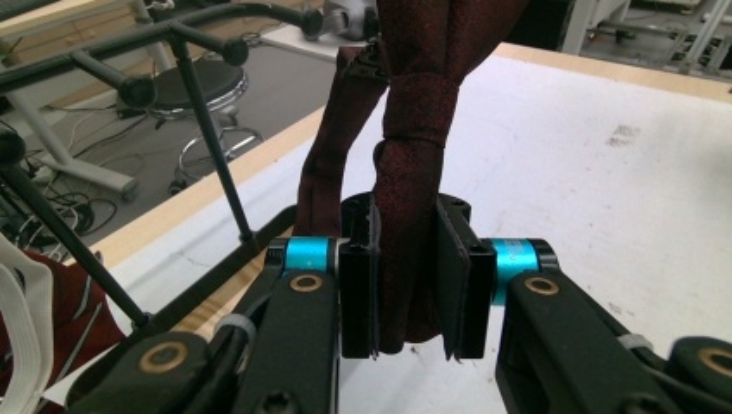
Prompt: Is the distance from the camera to the black rack at 204,112 smaller than the distance from the camera to point 147,52?
(A) Yes
(B) No
Response: A

Prompt: Between point 61,330 and the black rack at 204,112, how far is it?
(A) 7.2 centimeters
(B) 13.8 centimeters
(C) 26.8 centimeters
(D) 51.7 centimeters
Response: B

Prompt: Please tell me the depth of point 263,71 as seen from the camera.
(A) 222.0 centimeters
(B) 318.6 centimeters
Response: A

Prompt: From the camera, how far is point 299,309?
(A) 1.6 centimeters
(B) 6.4 centimeters
(C) 2.5 centimeters
(D) 4.0 centimeters
Response: B

Prompt: Depth check: is point 61,330 in front of point 385,280 from the camera's point of view?
(A) No
(B) Yes
Response: A

Prompt: Point 90,344 vs point 377,338: is the first one farther from the camera?
(A) Yes
(B) No
Response: A

Prompt: How much distance lies between point 385,280 and point 299,309, point to point?
(A) 11.5 centimeters
(B) 5.8 centimeters
(C) 2.9 centimeters
(D) 22.7 centimeters
Response: C

